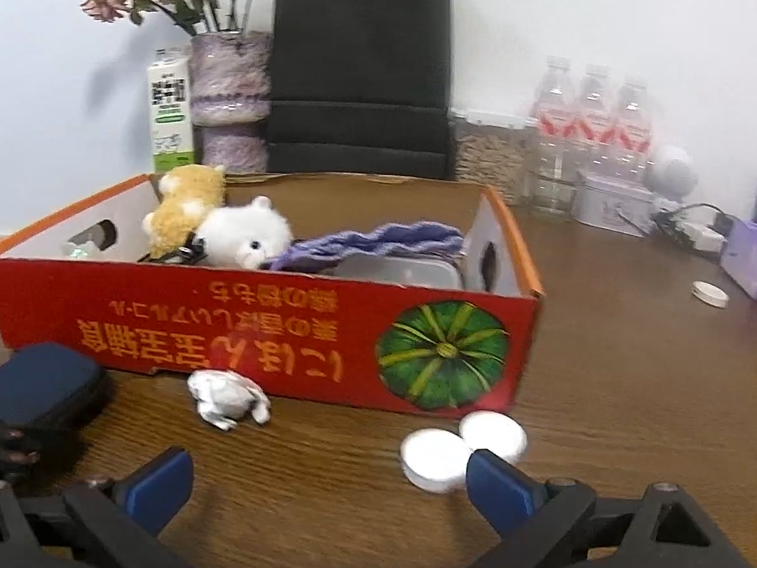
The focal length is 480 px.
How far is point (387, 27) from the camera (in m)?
0.526
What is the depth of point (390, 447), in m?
0.216
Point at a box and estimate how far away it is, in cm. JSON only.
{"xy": [311, 337], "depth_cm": 21.9}
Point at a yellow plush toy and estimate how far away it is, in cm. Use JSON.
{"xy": [194, 190], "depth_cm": 37.2}
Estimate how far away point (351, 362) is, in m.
0.223
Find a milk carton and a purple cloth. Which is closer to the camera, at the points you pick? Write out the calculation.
Milk carton: pixel (169, 74), depth ≈ 65.1 cm
Purple cloth: pixel (392, 239), depth ≈ 23.9 cm
Compare the depths: 23.9 < 65.1
Closer: purple cloth
